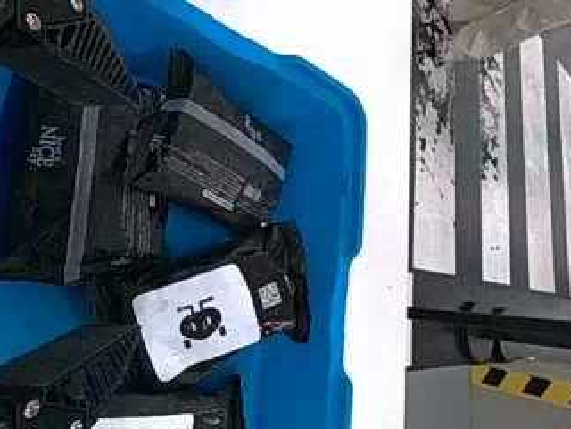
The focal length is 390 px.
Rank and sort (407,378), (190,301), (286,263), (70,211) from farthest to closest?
1. (407,378)
2. (286,263)
3. (190,301)
4. (70,211)

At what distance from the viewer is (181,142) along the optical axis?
21.5 cm

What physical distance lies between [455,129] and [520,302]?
130.8cm

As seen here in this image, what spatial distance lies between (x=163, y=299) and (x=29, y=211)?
8.2cm

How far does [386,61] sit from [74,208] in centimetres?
39.1

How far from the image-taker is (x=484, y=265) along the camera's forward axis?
234.1 centimetres

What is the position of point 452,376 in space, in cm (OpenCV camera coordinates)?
(85.6, 83.1, 199.4)

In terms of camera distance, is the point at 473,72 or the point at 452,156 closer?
the point at 452,156

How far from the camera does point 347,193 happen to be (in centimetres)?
28.0

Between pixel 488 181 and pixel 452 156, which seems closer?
pixel 452 156

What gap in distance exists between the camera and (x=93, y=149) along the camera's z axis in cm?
20.1

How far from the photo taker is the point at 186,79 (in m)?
0.225

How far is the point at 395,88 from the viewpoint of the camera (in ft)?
1.526

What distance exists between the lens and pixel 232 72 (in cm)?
24.9

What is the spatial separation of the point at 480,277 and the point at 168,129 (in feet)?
8.010

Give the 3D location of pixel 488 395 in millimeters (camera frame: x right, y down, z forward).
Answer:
(1054, 945, 2020)

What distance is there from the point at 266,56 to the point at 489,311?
2514 mm

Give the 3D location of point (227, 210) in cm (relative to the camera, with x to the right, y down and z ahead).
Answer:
(-3.6, -0.3, 24.3)

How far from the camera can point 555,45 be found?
3830mm

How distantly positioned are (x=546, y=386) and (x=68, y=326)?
2.253m

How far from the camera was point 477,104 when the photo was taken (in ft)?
8.217

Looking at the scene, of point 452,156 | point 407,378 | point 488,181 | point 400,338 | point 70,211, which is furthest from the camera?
point 488,181

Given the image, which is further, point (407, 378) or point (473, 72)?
point (473, 72)
